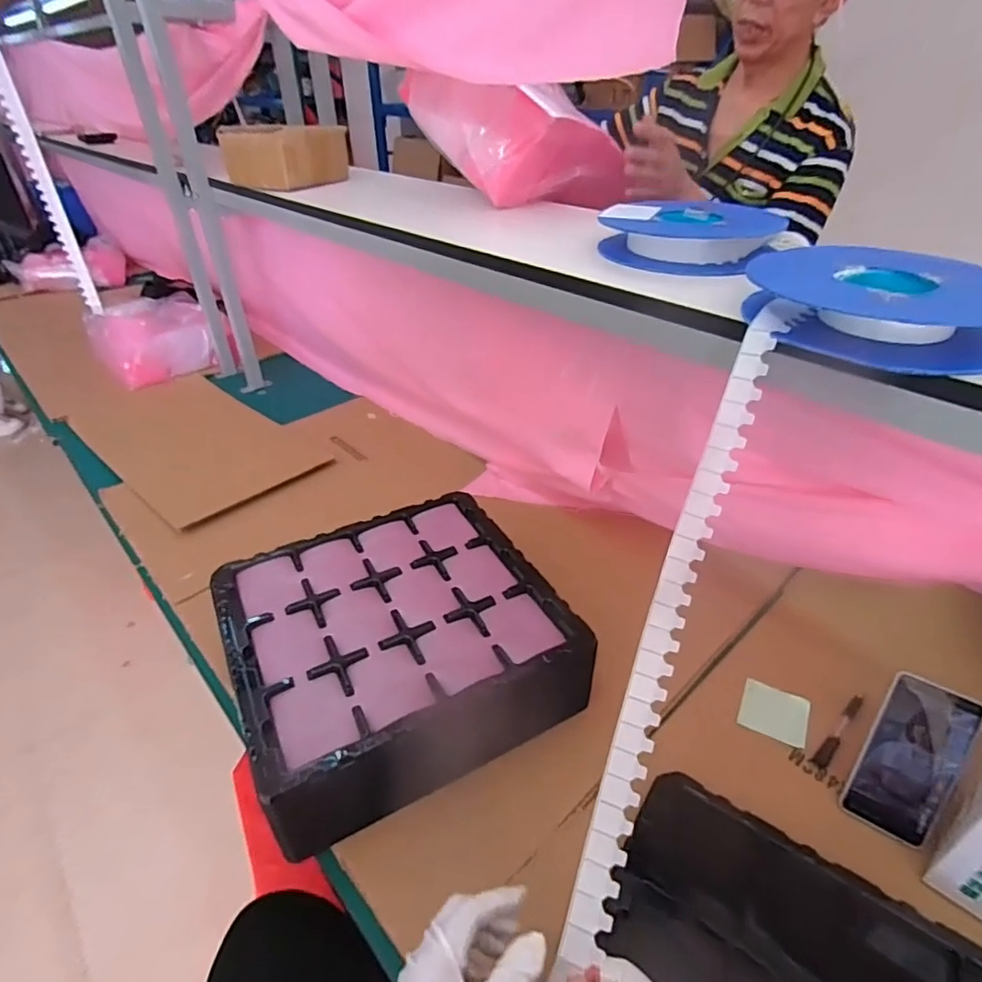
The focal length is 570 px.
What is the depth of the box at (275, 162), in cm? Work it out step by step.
Edge pixels: (221, 157), (349, 157)
True size across the line of sight ≈ 24.2 cm
Size in the image = 349 - 221 = 128 px
Distance from the camera = focal length × true size / size in the image = 570 × 24.2 / 128 = 107.8 cm
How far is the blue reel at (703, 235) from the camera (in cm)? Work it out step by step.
Edge pixels: (599, 243), (808, 243)
True size across the line of sight ≈ 24.9 cm
Size in the image = 808 - 599 = 209 px
Distance from the camera = focal length × true size / size in the image = 570 × 24.9 / 209 = 67.9 cm
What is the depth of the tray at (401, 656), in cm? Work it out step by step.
Edge pixels: (245, 749), (596, 636)
True size across the line of sight ≈ 46.2 cm
Size in the image = √((596 - 245)² + (749 - 636)²) = 369 px
Distance from the camera = focal length × true size / size in the image = 570 × 46.2 / 369 = 71.4 cm
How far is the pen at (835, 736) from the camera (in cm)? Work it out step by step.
Edge pixels: (863, 697), (815, 768)
True size across the line of sight ≈ 10.4 cm
Size in the image = √((863 - 815)² + (768 - 697)²) = 86 px
Distance from the camera = focal length × true size / size in the image = 570 × 10.4 / 86 = 68.9 cm
